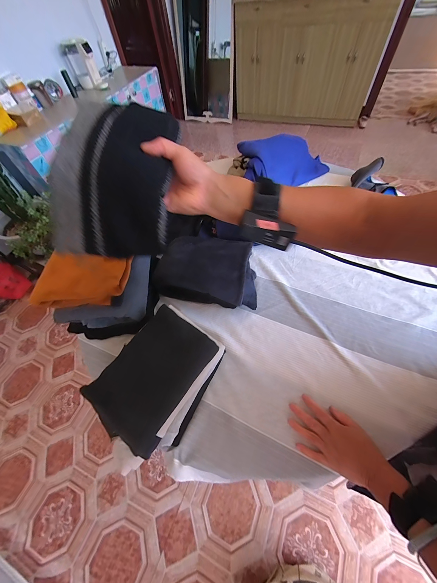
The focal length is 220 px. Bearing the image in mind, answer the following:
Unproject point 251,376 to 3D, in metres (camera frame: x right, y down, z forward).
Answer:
(0.073, 0.184, 0.483)

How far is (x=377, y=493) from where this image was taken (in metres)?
0.34

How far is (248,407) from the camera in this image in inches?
17.73

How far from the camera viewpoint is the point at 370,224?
10.36 inches

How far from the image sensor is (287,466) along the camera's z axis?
1.294ft

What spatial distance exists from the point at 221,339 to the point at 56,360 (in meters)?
1.29

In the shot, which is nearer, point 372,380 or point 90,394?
point 90,394

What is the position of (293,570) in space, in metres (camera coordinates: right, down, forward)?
(0.242, 0.902, 0.715)

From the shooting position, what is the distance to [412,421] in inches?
16.11

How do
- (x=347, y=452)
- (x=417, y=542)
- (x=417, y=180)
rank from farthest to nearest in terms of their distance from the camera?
(x=417, y=180), (x=347, y=452), (x=417, y=542)

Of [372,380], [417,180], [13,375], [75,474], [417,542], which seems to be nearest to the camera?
[417,542]

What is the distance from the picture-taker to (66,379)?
4.081 ft

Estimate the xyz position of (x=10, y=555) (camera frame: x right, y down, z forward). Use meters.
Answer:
(-0.782, 0.992, 0.833)

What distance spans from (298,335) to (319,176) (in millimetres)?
645

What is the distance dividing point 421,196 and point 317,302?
13.80 inches

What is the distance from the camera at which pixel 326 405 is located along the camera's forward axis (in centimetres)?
43.5

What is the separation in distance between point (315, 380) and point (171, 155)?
48.0 centimetres

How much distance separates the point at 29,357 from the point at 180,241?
4.549 ft

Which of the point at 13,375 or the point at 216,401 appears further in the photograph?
the point at 13,375

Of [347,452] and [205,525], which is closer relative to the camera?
[347,452]

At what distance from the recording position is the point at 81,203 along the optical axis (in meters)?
0.25

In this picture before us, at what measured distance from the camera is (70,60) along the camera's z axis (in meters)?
1.74

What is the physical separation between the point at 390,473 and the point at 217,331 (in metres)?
0.38
